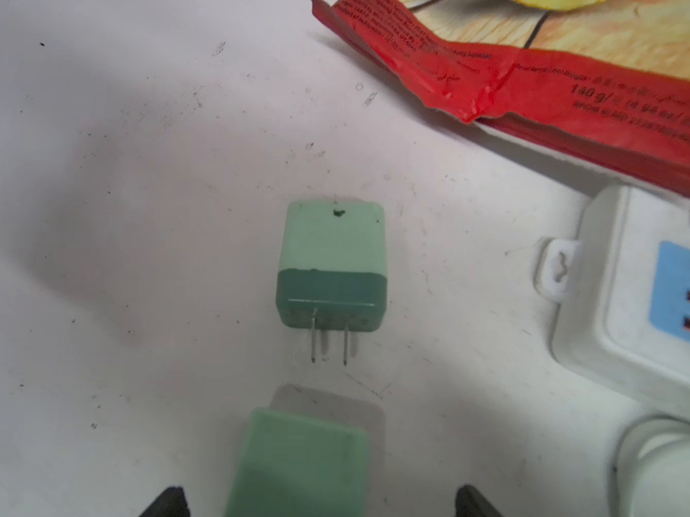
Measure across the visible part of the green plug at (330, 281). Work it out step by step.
Physical size ≈ 4.0 cm
Opposite edges: (277, 278), (386, 285)
Size in pixels = √((386 − 277)² + (285 − 278)²) = 109 px
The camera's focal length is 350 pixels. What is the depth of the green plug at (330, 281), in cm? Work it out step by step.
Distance = focal length × physical size ÷ size in pixels = 350 × 4.0 ÷ 109 = 12.8 cm
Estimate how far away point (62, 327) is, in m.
0.151
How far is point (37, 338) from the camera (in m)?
0.150
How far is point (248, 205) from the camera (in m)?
0.170
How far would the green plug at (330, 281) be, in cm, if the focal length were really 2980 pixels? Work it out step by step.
Distance = focal length × physical size ÷ size in pixels = 2980 × 4.0 ÷ 109 = 109.4 cm
